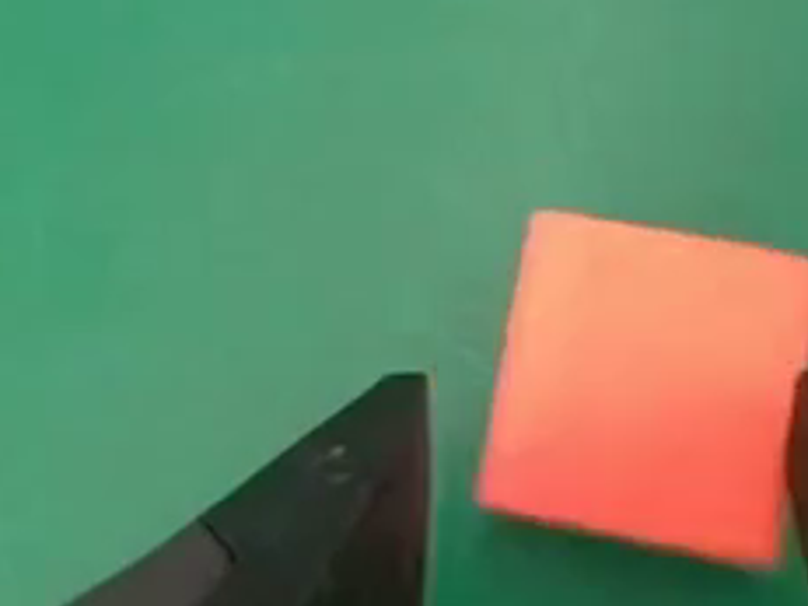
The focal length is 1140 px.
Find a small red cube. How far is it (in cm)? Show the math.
Position in the image: (659, 317)
Opposite edges: (625, 536), (681, 233)
Apparent span = sqrt((681 - 625)^2 + (536 - 233)^2) = 308 px
True span ≈ 3.0 cm
Distance = focal length * true span / apparent span = 1140 * 3.0 / 308 = 11.1 cm
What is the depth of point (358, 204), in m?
0.131
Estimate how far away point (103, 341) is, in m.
0.128
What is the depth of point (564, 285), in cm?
11.2
